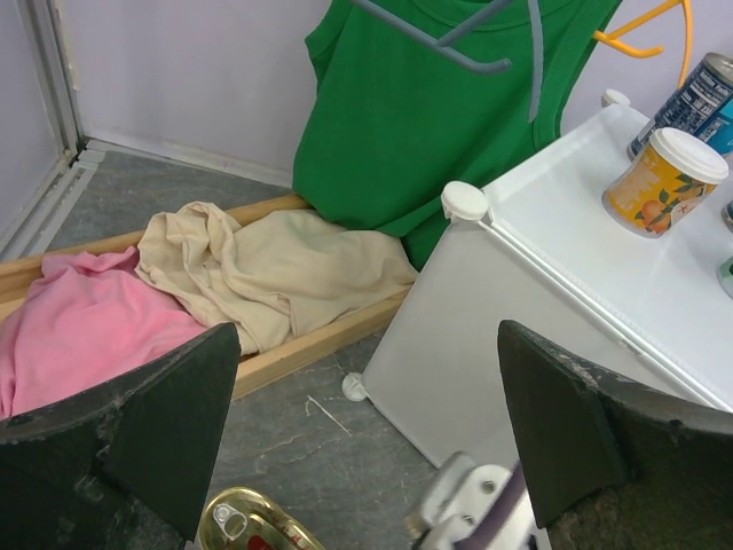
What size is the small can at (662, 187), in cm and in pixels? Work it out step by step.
True size ≈ 9.1 cm
Edges: (629, 228), (701, 141)
Apparent size = sqrt((701 - 629)^2 + (228 - 141)^2) = 113 px
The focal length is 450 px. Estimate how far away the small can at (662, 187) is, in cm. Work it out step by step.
Distance = focal length * true size / apparent size = 450 * 9.1 / 113 = 36.2 cm
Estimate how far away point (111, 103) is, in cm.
67.8
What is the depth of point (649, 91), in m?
0.685
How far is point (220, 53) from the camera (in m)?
0.618
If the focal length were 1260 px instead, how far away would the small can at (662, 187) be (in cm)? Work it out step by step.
Distance = focal length * true size / apparent size = 1260 * 9.1 / 113 = 101.5 cm
